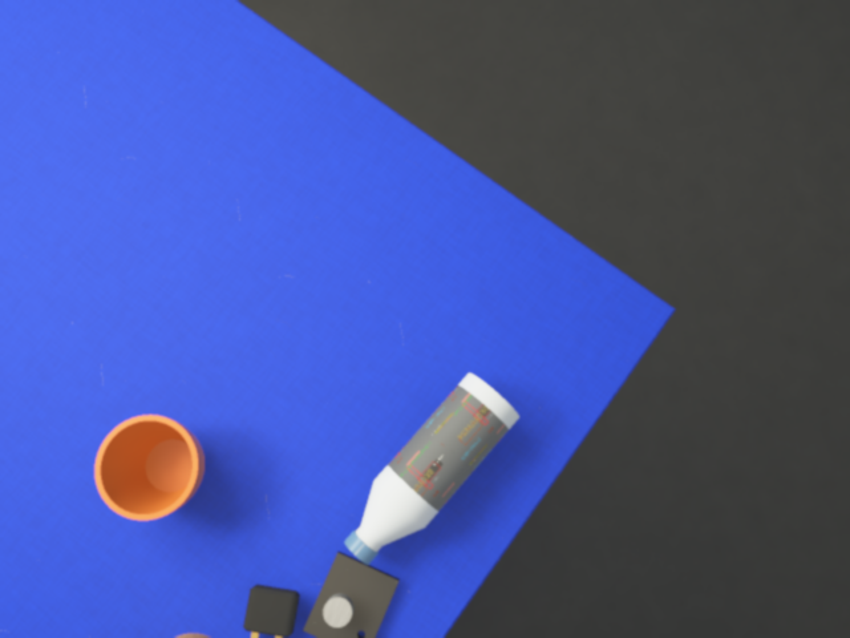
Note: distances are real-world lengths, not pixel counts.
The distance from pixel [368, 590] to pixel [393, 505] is 10 centimeters.
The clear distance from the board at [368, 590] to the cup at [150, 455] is 14 centimeters.
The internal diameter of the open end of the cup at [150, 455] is 8 centimeters.
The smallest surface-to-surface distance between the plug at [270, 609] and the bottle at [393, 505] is 7 centimeters.
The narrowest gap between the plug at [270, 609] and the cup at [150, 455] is 10 centimeters.
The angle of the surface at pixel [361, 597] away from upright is 90 deg.
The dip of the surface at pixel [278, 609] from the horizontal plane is 0 deg.
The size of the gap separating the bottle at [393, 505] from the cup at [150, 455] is 14 centimeters.
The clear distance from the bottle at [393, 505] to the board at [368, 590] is 1 centimeter.
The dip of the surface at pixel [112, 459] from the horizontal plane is 83 deg.
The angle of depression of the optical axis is 80 deg.
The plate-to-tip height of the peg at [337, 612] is 2 centimeters.
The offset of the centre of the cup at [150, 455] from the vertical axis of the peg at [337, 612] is 21 centimeters.
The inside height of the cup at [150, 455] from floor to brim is 6 centimeters.
